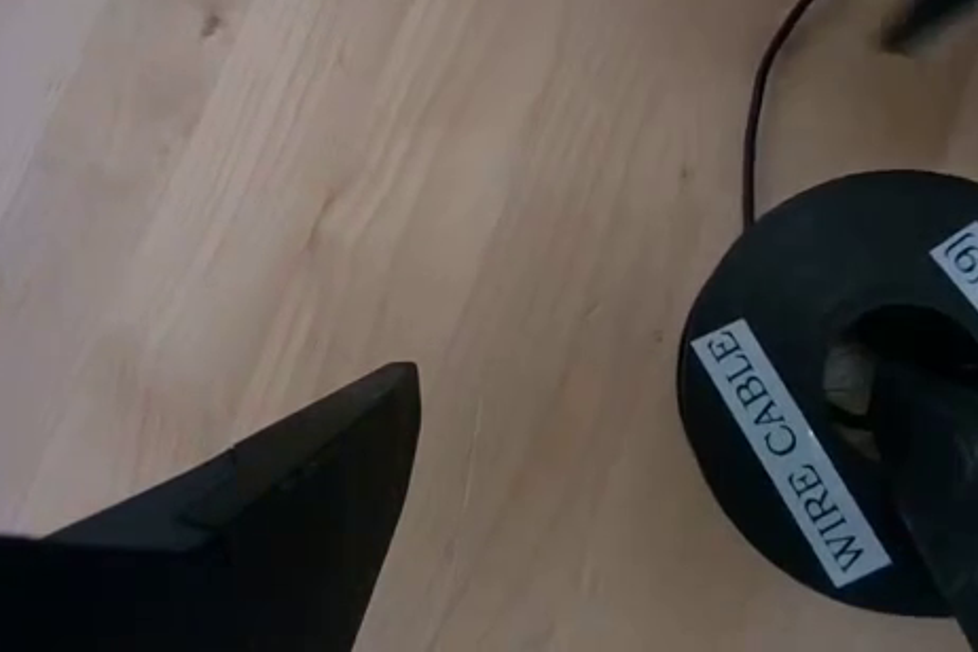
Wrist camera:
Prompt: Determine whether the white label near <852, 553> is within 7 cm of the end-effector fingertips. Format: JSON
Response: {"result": true}

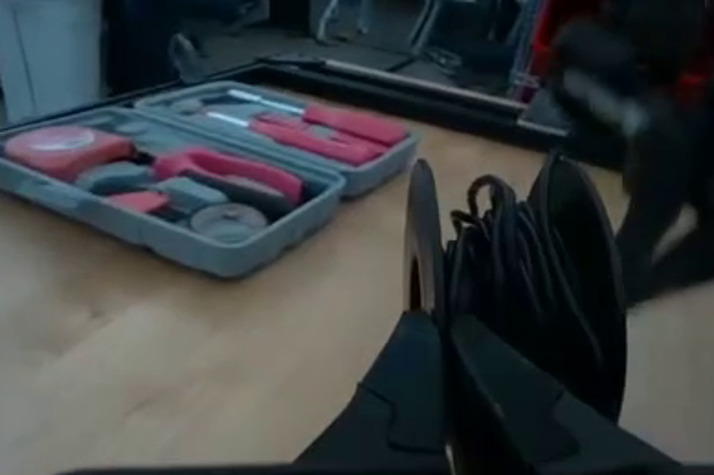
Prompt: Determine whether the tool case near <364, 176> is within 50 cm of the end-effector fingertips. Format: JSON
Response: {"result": true}

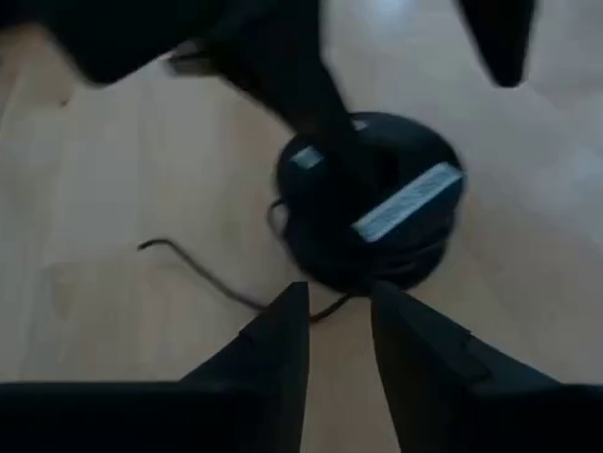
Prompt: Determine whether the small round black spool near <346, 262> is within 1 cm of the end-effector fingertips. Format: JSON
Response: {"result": false}

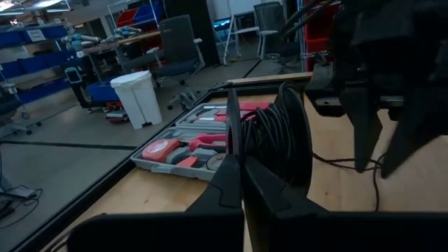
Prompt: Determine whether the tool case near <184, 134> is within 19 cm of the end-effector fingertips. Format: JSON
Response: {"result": false}

